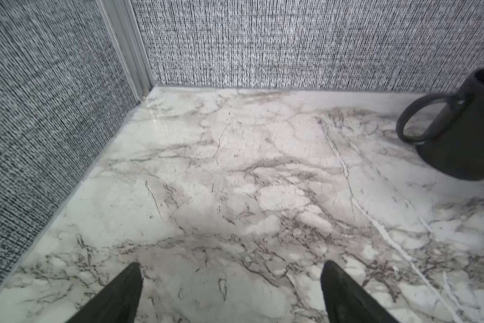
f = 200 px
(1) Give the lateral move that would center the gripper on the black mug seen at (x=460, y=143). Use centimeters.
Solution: Right 26 cm
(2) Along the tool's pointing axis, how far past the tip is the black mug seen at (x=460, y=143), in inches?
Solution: 6 in
